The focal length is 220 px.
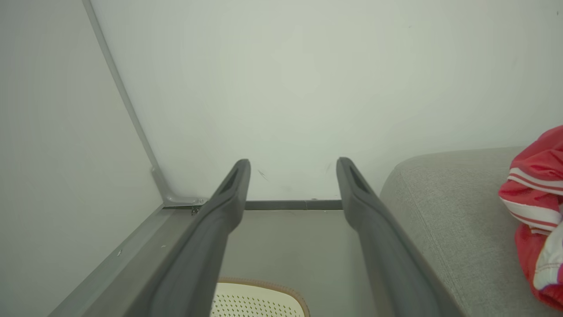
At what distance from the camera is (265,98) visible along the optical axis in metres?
0.751

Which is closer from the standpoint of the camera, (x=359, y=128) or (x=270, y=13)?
(x=270, y=13)

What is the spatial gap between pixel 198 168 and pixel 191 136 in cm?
15.3

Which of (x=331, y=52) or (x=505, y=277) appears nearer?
(x=505, y=277)

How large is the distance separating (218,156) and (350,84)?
0.580m

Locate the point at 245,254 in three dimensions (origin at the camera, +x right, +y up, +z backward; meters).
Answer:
(-0.124, -0.345, -0.776)

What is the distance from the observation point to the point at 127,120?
2.860 ft

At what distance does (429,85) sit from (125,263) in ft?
4.008

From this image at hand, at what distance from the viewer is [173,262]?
0.204 ft

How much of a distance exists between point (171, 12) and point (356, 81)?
631 mm

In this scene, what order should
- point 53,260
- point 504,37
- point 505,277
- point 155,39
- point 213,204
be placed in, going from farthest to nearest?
point 155,39 → point 53,260 → point 504,37 → point 505,277 → point 213,204

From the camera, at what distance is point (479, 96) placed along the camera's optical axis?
602 mm

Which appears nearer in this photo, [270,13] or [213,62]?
[270,13]

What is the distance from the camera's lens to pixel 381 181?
79.8 cm

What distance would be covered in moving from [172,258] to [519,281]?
32.6 cm

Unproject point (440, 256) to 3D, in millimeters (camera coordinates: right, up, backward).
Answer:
(209, -129, -277)

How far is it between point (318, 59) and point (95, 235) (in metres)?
0.932

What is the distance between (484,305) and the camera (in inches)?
8.20

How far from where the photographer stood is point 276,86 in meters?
0.724

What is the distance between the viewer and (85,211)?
0.696 m

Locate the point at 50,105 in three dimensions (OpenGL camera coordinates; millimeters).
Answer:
(-686, 156, -620)

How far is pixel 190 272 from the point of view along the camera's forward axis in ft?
0.200

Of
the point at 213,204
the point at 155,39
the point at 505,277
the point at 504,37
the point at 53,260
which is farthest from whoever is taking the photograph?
the point at 155,39
